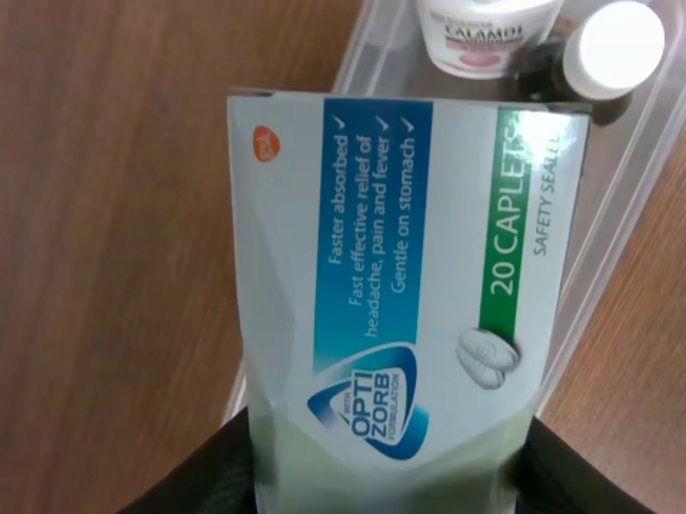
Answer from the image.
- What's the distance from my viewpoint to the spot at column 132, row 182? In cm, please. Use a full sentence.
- The distance between the lens and the spot at column 132, row 182 is 34.3 centimeters.
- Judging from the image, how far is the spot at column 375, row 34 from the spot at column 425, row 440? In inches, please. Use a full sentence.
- The spot at column 425, row 440 lies at a distance from the spot at column 375, row 34 of about 10.7 inches.
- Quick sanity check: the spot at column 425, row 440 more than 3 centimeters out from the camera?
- Yes
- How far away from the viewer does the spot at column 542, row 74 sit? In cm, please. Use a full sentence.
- The spot at column 542, row 74 sits 19.5 centimeters from the camera.
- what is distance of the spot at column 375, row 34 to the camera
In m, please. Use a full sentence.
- The distance from the camera to the spot at column 375, row 34 is 0.285 meters.
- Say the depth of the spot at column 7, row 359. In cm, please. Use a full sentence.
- Looking through the camera, the spot at column 7, row 359 is about 39.6 centimeters away.
